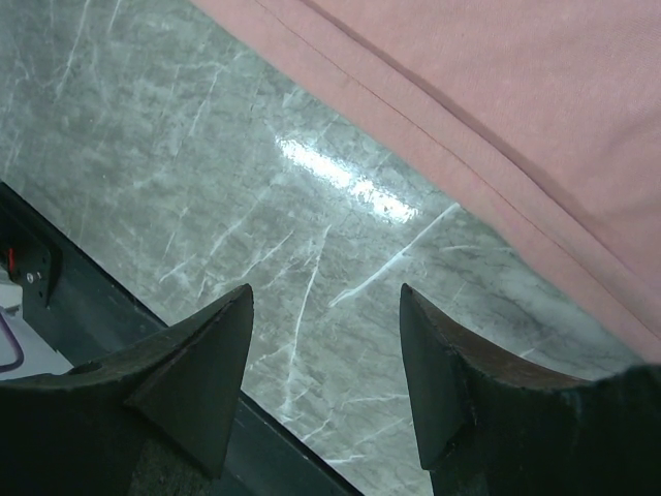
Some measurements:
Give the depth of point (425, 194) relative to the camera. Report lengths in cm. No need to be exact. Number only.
20
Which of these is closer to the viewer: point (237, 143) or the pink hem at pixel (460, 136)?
pink hem at pixel (460, 136)
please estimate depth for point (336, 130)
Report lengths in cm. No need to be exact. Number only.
22
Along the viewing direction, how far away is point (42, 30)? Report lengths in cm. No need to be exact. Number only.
33
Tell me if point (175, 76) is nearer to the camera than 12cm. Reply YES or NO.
NO
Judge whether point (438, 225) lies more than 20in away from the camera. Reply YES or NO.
NO
